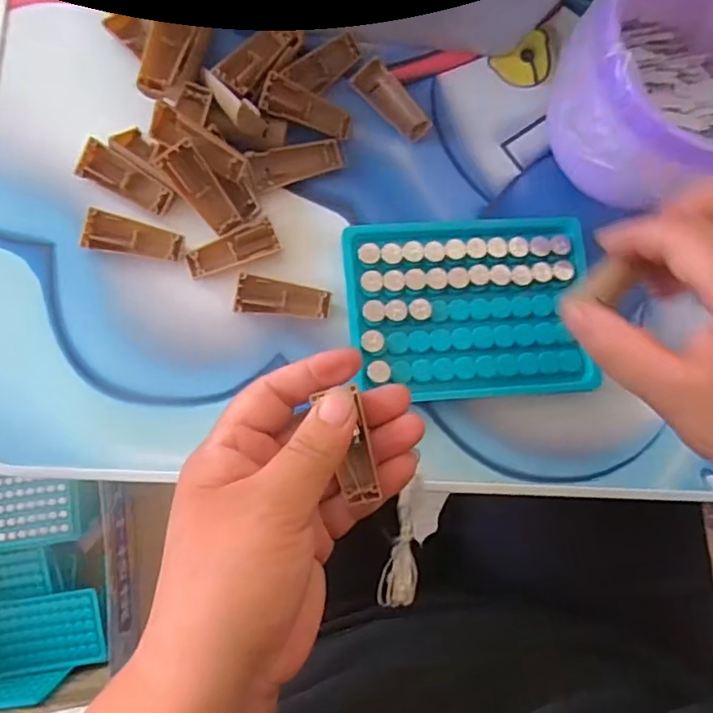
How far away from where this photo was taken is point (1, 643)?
27.35 inches

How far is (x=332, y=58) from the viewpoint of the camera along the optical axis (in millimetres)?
329

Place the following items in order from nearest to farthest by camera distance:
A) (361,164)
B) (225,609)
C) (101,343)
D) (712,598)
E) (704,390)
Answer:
1. (225,609)
2. (704,390)
3. (101,343)
4. (361,164)
5. (712,598)

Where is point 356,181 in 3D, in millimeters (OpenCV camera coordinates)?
(0, -98, 331)

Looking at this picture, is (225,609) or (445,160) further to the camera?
(445,160)

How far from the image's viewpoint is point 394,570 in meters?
0.262

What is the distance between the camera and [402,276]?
12.12 inches

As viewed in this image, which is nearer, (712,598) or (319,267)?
(319,267)

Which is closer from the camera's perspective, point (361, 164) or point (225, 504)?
point (225, 504)

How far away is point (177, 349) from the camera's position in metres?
0.305

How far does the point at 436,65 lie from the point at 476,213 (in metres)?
0.091

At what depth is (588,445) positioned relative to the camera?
0.324 m

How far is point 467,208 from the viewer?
13.12 inches

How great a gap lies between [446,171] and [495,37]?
9.0 cm

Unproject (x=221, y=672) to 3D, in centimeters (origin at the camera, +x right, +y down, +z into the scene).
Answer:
(-4.4, 10.3, 19.2)

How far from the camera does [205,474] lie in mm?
224

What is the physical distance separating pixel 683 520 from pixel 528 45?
1.021ft

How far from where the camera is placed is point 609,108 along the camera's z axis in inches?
10.38

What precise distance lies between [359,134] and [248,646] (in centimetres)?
26.2

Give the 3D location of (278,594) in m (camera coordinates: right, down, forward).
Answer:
(-0.027, 0.083, 0.204)

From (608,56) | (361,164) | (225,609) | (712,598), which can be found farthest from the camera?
(712,598)

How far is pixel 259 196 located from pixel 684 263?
0.671 feet
